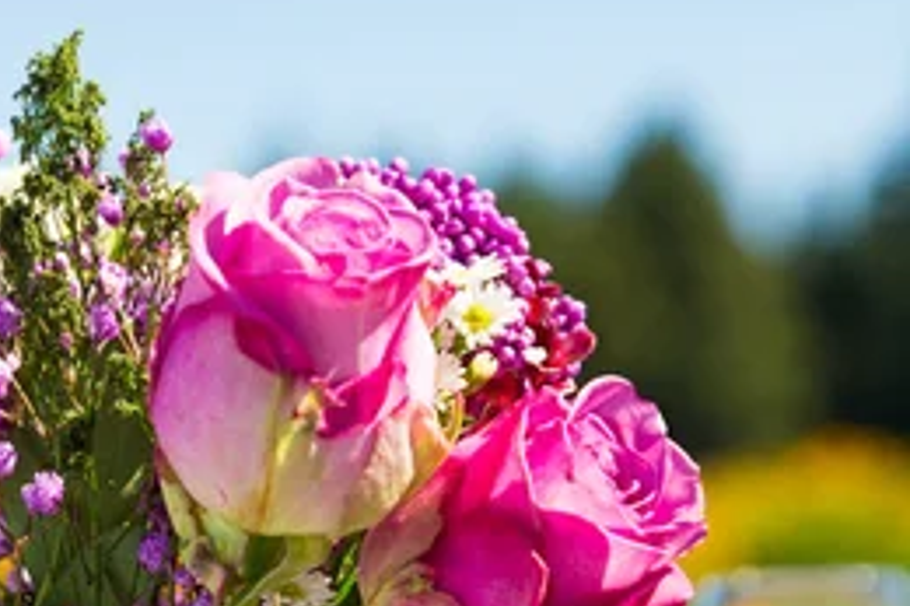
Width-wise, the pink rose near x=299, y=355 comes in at 48 millimetres.
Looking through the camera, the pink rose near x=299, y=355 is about 747 millimetres away.
